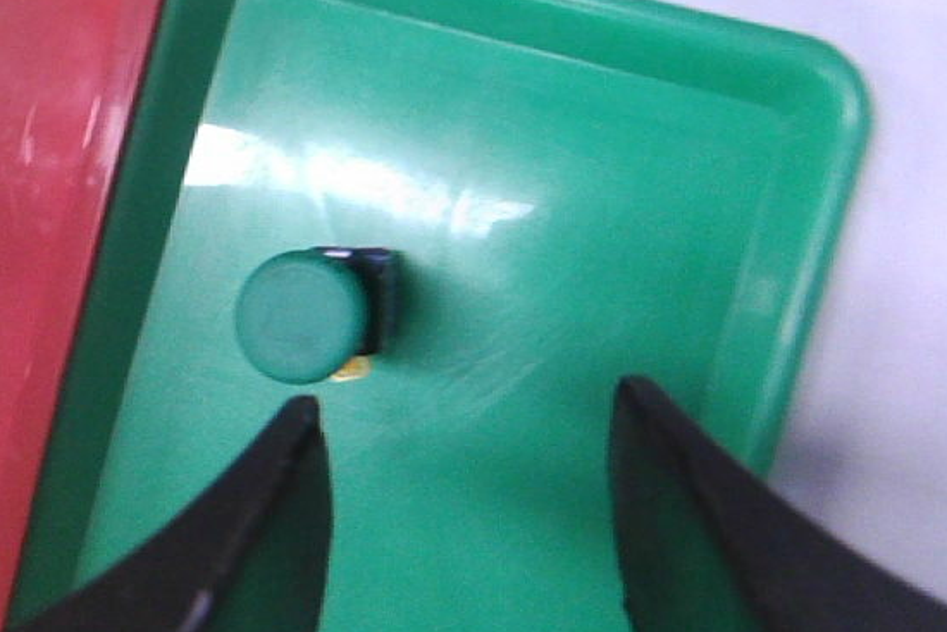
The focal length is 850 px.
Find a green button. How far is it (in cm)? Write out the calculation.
Position in the image: (302, 312)
Edge pixels: (236, 317), (367, 317)
Apparent size = 367 - 236 = 131 px
Physical size ~ 3.6 cm
Depth = focal length * physical size / apparent size = 850 * 3.6 / 131 = 23.4 cm
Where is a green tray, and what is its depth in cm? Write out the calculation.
Position in the image: (605, 178)
Edge pixels: (101, 252), (783, 415)
Apparent size = sqrt((783 - 101)**2 + (415 - 252)**2) = 701 px
Physical size ~ 23.8 cm
Depth = focal length * physical size / apparent size = 850 * 23.8 / 701 = 28.9 cm
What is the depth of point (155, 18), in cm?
29.5
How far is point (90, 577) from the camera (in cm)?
7.2
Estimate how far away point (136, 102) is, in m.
0.296
